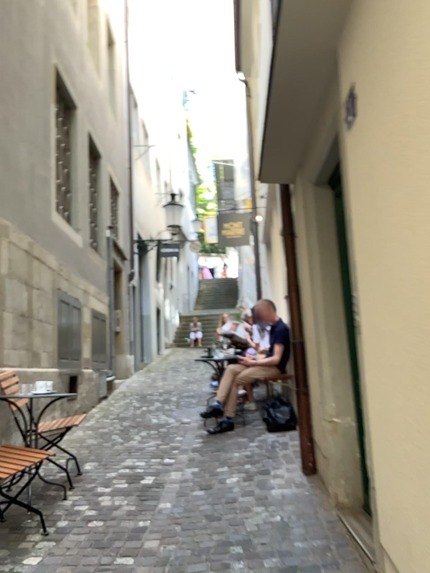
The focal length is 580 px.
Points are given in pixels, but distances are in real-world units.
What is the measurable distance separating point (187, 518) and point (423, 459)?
7.22 ft

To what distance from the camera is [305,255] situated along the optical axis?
13.1ft

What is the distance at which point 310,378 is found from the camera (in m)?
3.91

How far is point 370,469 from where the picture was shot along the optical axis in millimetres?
2517

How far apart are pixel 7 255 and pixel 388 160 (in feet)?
12.1

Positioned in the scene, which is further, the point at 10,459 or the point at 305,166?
the point at 305,166

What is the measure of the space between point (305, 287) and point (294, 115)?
1.20 m

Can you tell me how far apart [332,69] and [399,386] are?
62.3 inches

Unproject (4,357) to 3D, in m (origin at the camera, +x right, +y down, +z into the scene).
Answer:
(-1.69, 0.57, 4.69)

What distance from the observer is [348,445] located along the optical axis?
134 inches

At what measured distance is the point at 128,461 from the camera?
16.2ft

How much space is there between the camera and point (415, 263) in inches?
66.9

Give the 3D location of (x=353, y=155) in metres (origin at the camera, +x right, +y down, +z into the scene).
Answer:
(0.60, -0.56, 2.47)

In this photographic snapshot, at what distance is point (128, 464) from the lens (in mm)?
4852

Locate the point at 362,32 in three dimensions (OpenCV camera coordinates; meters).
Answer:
(0.56, -0.97, 2.20)

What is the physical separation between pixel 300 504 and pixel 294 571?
0.93 metres

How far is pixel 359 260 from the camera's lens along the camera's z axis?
2453mm

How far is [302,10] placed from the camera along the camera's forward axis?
2390mm

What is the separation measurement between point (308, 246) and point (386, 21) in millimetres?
2170
